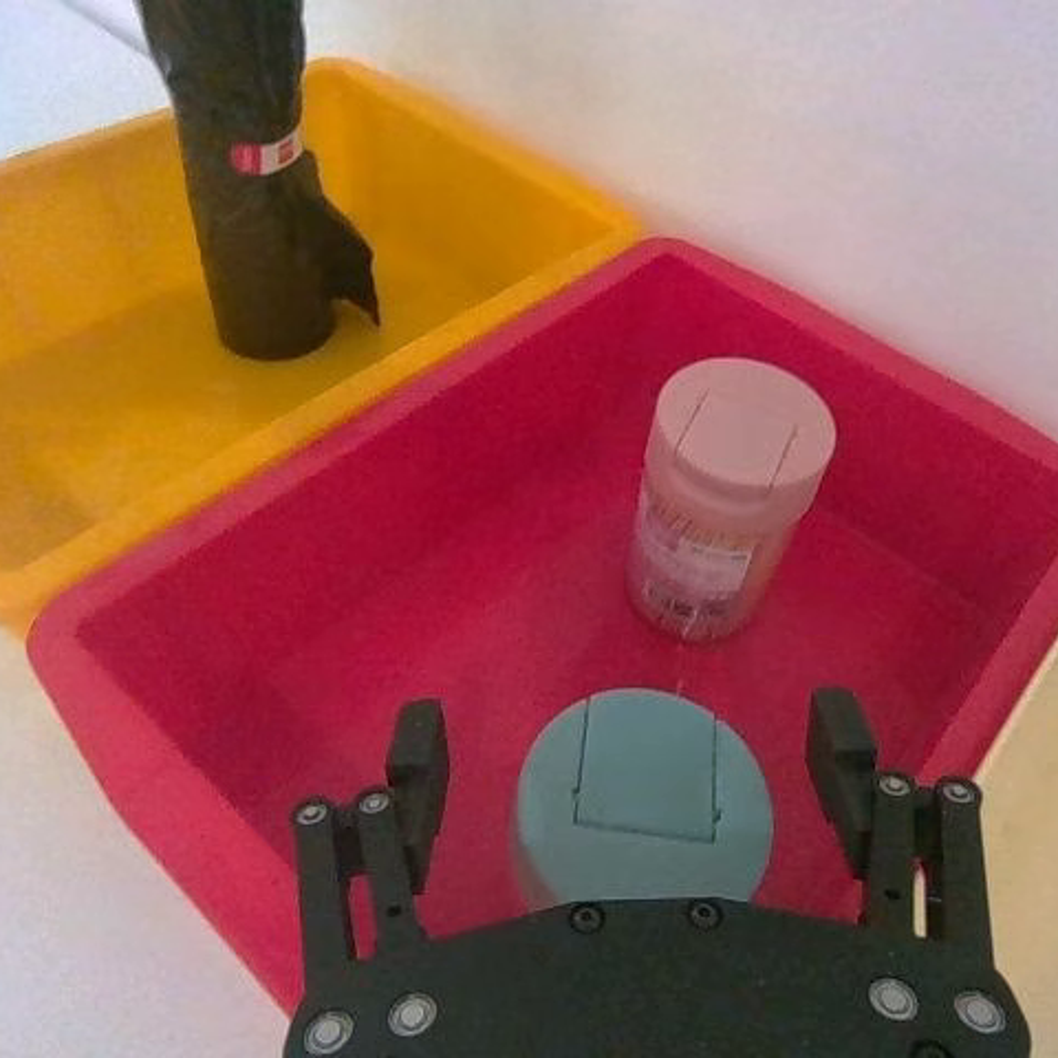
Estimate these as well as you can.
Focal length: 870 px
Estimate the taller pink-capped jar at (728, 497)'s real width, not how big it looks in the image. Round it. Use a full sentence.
The real width of the taller pink-capped jar at (728, 497) is roughly 0.05 m.
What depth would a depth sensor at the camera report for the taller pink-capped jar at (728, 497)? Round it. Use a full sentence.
Relative to the camera, the taller pink-capped jar at (728, 497) sits at a depth of 0.23 m.
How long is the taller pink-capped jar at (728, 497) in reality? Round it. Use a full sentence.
The true length of the taller pink-capped jar at (728, 497), not its pixel size, is 0.09 m.
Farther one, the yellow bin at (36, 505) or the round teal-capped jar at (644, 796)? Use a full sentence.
Given the yellow bin at (36, 505) and the round teal-capped jar at (644, 796), the farther one from the lens is the yellow bin.
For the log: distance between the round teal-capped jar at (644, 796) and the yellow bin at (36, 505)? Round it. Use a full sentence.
In the real scene, the round teal-capped jar at (644, 796) and the yellow bin at (36, 505) are separated by 0.25 m, point to point.
